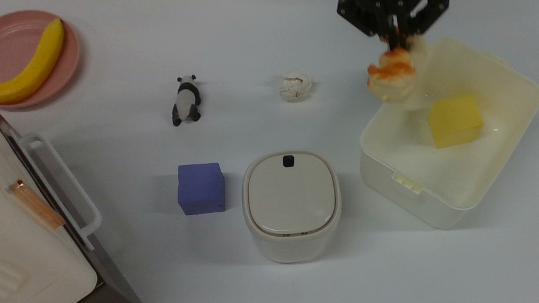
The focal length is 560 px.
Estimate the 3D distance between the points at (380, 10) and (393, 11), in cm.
1.9
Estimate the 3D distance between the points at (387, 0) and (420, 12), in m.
0.056
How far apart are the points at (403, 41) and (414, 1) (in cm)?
7.0
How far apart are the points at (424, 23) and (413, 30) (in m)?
0.025
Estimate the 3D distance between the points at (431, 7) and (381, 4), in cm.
5.6
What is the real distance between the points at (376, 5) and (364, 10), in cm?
4.7
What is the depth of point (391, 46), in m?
0.695
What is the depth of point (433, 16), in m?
0.634
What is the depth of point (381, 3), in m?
0.621
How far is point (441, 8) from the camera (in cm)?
62.2
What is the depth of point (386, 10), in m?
0.640
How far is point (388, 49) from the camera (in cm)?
70.7
